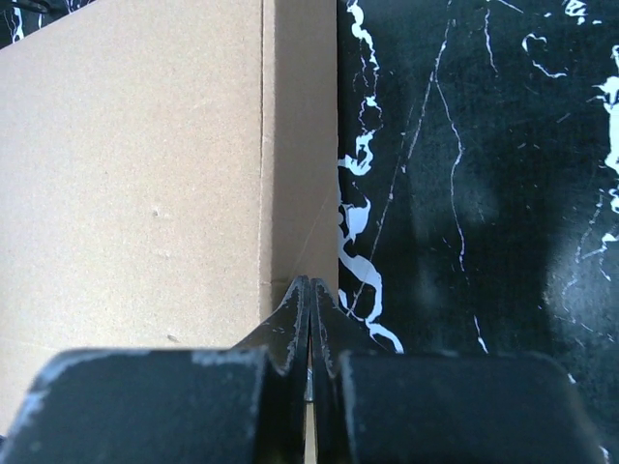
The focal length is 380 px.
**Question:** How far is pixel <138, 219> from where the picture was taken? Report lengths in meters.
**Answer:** 0.197 m.

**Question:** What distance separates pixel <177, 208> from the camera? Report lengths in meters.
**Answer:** 0.182 m.

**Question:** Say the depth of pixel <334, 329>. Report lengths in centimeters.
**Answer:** 9.2 cm.

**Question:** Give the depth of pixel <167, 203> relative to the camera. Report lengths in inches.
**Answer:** 7.3 in.

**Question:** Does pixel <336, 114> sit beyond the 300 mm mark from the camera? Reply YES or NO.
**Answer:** NO.

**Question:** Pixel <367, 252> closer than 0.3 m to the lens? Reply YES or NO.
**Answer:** YES.

